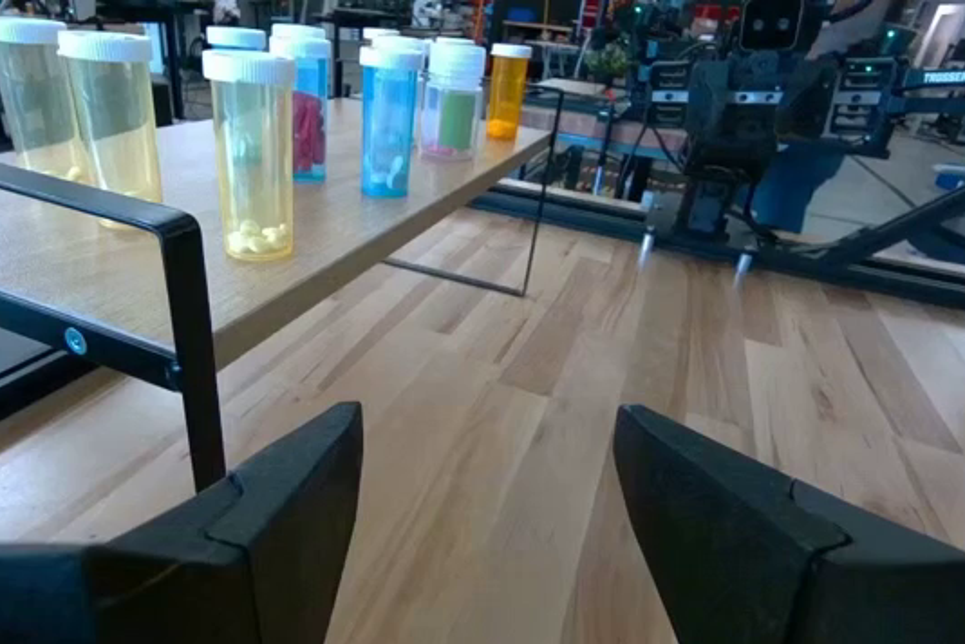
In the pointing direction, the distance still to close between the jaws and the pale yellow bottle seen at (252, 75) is 82 mm.
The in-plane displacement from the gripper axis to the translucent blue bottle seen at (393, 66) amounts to 33 mm left and 76 mm up.
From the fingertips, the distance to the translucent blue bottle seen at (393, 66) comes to 192 mm.
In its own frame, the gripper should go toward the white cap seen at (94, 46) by 118 mm left and 77 mm up.
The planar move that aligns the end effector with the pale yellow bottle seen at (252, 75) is 65 mm left and 67 mm up.
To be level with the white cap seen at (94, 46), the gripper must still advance 99 mm.
